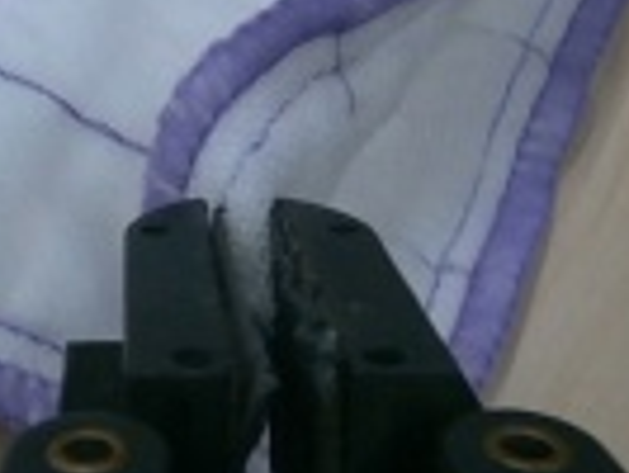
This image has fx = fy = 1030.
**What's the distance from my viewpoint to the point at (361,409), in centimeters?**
I'd estimate 7.6 cm.

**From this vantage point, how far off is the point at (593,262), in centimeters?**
Around 14.9 cm.

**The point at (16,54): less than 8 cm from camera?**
no

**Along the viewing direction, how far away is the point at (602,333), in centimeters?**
Roughly 14.3 cm from the viewpoint.

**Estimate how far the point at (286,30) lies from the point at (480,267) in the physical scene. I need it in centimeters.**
~3.8 cm

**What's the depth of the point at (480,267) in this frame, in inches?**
The depth is 5.2 in.

